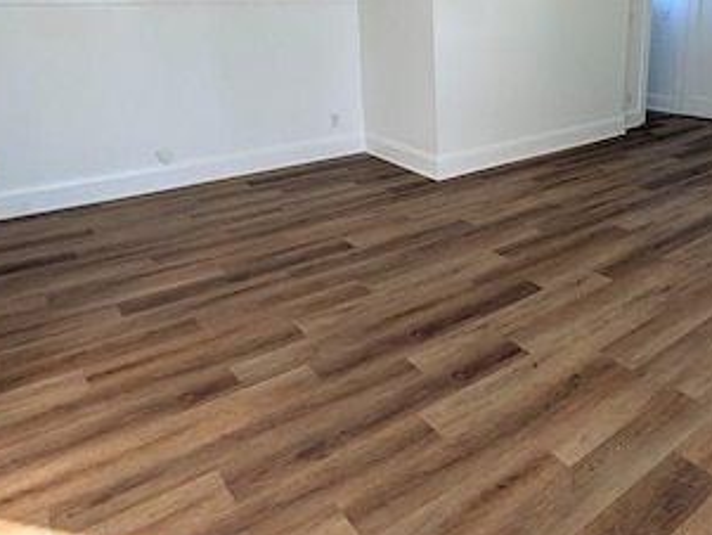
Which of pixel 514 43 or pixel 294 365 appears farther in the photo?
pixel 514 43

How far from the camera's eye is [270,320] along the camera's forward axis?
313 centimetres

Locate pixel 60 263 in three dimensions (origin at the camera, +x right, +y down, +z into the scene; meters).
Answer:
(-1.58, -0.05, 3.99)

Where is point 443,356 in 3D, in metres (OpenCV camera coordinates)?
(0.39, 0.37, 2.67)

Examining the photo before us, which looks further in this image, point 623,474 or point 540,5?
point 540,5

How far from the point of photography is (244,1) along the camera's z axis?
16.2 ft

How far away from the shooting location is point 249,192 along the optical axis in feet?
16.4

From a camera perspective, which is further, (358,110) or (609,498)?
(358,110)

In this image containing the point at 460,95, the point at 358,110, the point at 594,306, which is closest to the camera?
the point at 594,306

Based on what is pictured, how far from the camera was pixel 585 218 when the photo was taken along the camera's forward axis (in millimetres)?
3920

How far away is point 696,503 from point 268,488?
4.33 ft

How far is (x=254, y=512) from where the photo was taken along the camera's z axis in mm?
2055

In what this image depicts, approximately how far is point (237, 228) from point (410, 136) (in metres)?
1.69

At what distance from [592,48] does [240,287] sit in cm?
398

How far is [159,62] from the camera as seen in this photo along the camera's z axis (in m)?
4.84

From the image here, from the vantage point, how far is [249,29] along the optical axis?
16.5 ft

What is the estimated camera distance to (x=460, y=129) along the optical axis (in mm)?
4920

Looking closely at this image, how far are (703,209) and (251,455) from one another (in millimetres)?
3324

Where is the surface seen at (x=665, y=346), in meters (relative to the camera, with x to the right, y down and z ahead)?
(1.34, 0.35, 2.50)

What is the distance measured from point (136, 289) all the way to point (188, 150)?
6.20 feet

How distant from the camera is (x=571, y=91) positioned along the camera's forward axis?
541 cm

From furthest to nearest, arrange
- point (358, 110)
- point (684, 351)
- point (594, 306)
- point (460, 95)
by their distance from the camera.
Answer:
point (358, 110) > point (460, 95) > point (594, 306) > point (684, 351)

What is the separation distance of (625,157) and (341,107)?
261 centimetres
